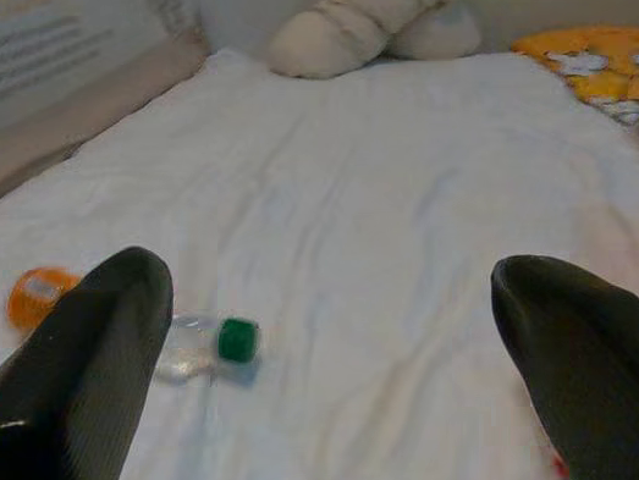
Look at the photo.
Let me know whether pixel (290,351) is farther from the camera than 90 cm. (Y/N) N
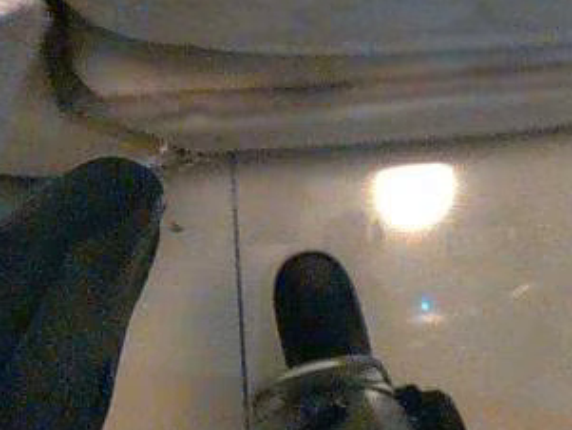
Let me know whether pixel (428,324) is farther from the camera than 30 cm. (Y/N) Y
